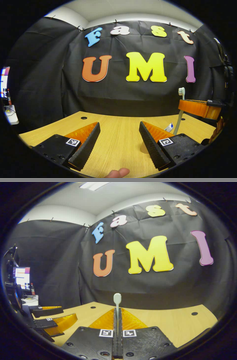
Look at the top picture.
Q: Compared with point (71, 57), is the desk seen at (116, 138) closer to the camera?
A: yes
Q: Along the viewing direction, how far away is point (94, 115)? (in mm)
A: about 584mm
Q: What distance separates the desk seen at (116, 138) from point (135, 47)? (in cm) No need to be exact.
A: about 77cm
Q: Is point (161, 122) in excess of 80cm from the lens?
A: no
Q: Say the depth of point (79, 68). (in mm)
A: about 660mm
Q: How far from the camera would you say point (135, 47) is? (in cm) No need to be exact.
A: about 61cm
